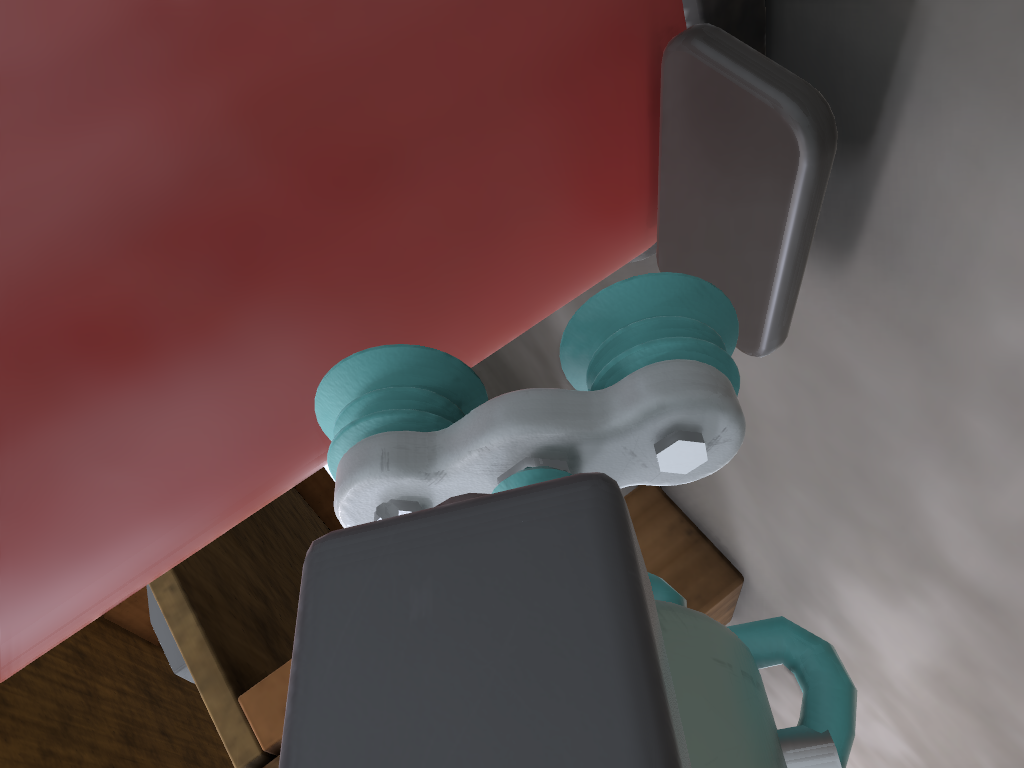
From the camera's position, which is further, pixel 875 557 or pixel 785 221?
pixel 875 557

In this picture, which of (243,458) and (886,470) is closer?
(243,458)

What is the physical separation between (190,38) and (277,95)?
0.02 meters

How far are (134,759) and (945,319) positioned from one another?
6.905ft

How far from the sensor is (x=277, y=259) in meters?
0.18

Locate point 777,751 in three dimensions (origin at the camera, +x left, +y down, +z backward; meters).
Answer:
(-0.030, 0.041, -0.093)

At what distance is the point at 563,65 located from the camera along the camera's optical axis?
0.654 feet

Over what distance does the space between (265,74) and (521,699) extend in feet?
0.48

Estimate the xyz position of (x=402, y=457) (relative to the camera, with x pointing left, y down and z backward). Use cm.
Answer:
(1.8, 1.2, -13.5)

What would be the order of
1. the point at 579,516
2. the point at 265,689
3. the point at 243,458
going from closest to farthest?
the point at 579,516, the point at 243,458, the point at 265,689

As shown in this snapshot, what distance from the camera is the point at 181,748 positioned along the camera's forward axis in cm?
216.8

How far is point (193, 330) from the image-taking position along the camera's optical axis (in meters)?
0.18

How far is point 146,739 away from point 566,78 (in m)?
2.22

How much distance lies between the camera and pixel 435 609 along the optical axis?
71mm

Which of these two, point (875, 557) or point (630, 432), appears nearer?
point (630, 432)

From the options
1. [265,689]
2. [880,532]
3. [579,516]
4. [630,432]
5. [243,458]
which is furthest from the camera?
[265,689]

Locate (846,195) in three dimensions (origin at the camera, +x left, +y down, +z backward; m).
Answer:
(-0.097, -0.055, -0.239)

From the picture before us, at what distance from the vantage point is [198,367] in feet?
0.61

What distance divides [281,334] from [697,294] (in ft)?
0.33

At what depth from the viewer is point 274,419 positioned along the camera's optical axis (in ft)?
0.69

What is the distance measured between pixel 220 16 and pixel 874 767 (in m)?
0.54

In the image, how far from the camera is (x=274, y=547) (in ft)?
3.54

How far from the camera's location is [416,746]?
63 mm
